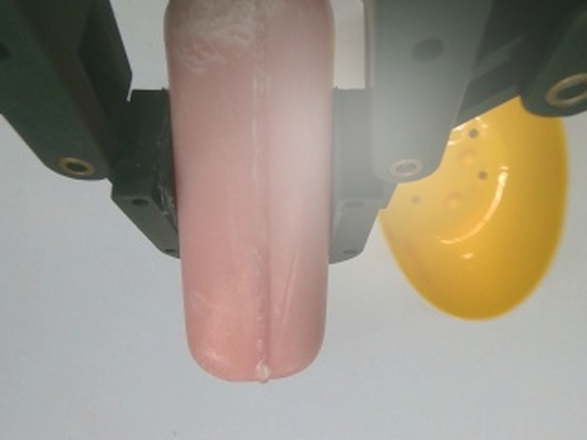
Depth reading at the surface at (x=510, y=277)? roughly 17.4 centimetres
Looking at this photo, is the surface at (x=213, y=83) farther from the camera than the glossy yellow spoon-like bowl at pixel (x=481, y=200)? no
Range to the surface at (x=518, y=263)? roughly 17.2 centimetres
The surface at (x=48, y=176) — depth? roughly 23.1 centimetres
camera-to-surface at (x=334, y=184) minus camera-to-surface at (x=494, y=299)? roughly -9.1 centimetres
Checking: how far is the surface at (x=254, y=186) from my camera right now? roughly 7.9 centimetres
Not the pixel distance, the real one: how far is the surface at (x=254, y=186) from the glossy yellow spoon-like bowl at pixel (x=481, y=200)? roughly 14.2 centimetres
